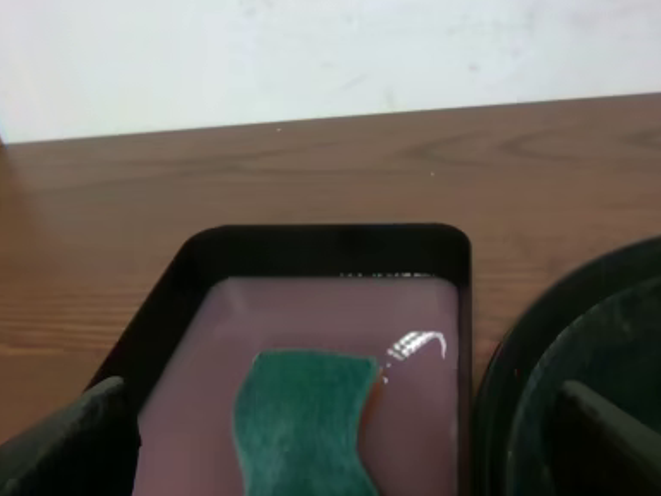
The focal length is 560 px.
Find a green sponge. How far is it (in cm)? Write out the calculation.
Position in the image: (306, 390)
Endpoints: (236, 435), (356, 435)
Apparent size = 356 − 236 = 120 px
Real size ≈ 5.6 cm
Distance = focal length × real size ÷ apparent size = 560 × 5.6 ÷ 120 = 26.1 cm
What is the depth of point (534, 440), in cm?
26.0
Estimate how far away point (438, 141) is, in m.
0.54
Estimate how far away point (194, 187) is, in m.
0.53
